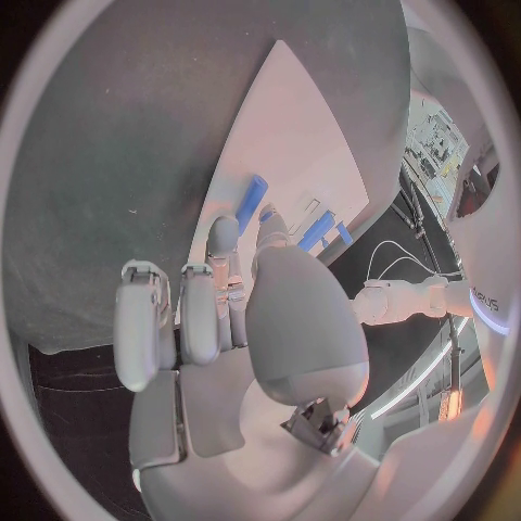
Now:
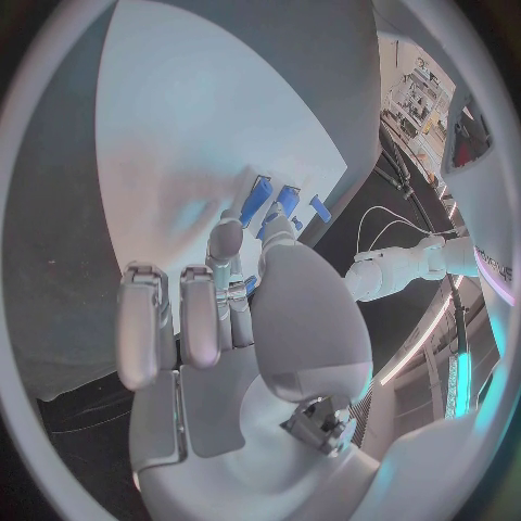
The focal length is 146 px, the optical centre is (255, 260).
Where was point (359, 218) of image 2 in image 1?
[373, 249]
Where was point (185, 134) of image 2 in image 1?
[283, 157]
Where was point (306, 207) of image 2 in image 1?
[333, 230]
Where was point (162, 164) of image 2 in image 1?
[263, 172]
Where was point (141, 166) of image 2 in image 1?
[251, 167]
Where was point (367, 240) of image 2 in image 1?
[377, 270]
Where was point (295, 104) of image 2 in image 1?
[346, 153]
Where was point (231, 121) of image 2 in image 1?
[309, 157]
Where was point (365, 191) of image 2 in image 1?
[380, 224]
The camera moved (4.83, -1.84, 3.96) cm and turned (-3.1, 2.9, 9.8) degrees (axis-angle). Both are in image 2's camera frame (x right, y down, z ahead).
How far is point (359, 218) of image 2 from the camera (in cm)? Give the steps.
Match in image 1: (373, 249)
Lens distortion: too large to triangulate
Depth by eye ≈ 62.2 cm
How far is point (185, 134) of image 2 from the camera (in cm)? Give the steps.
Match in image 1: (283, 157)
Lens distortion: too large to triangulate
Depth by eye ≈ 7.0 cm
